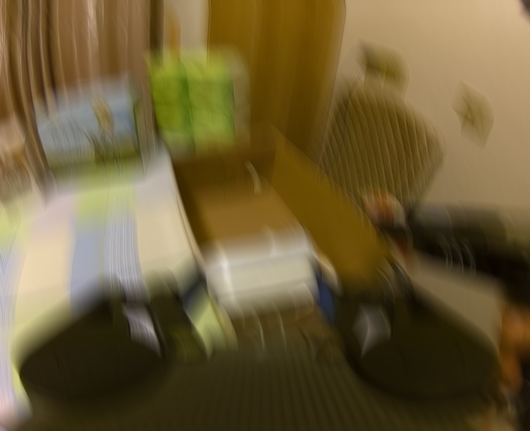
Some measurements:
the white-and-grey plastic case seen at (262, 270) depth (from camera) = 4.6 in
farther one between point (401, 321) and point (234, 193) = point (234, 193)
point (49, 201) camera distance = 17.9 in
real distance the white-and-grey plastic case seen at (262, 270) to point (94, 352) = 3.3 in
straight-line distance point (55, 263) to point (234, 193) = 15.9 in
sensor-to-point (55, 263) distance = 13.4 in
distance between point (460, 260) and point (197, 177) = 17.1 in
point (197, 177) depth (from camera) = 18.0 in
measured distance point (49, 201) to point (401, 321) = 27.3 in
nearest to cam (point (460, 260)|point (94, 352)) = point (94, 352)
